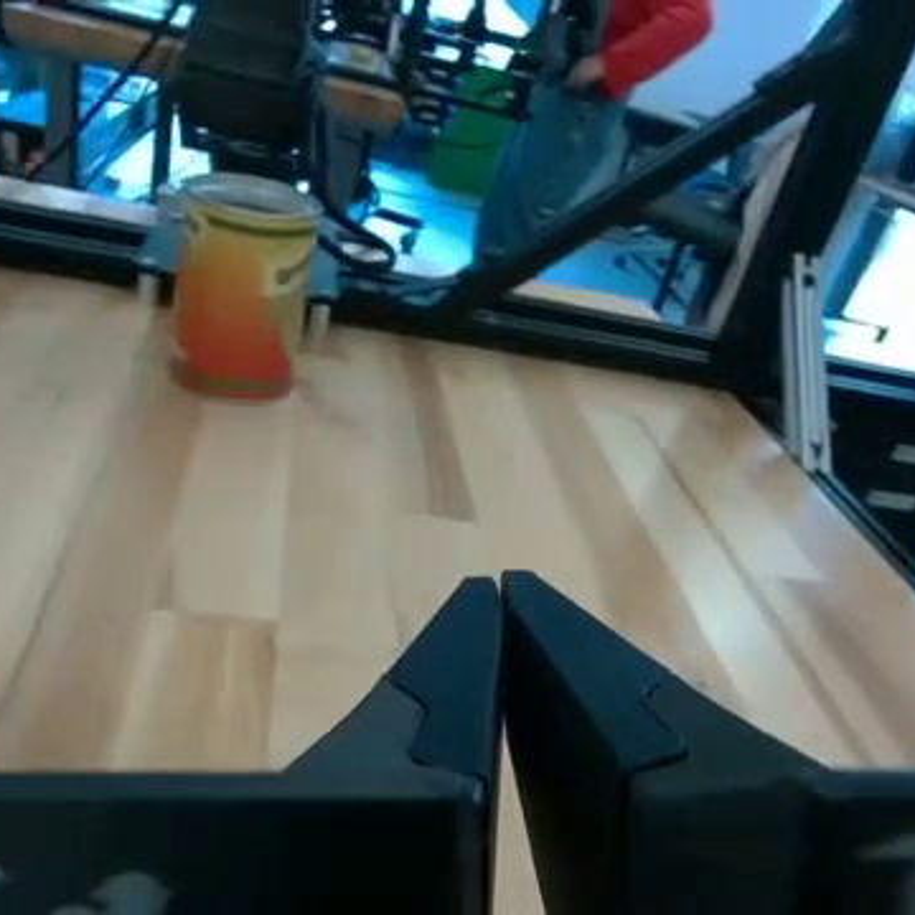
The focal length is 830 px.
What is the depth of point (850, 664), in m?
0.351
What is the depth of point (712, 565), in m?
0.395
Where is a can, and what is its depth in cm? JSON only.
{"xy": [250, 219], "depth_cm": 37.8}
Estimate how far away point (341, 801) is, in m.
0.035
